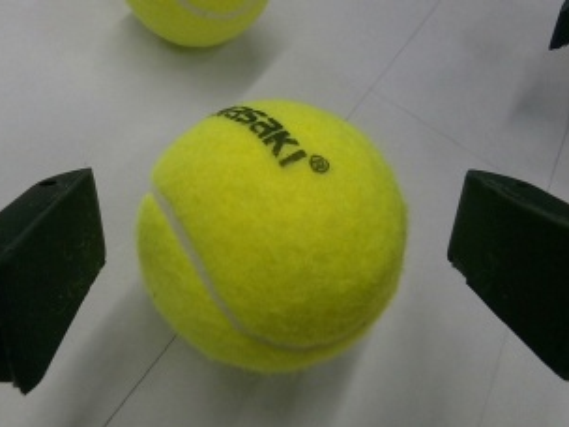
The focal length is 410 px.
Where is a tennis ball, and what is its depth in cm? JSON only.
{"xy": [272, 231], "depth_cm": 7.3}
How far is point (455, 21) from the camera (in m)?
0.240
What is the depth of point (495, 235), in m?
0.083
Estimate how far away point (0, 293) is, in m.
0.063
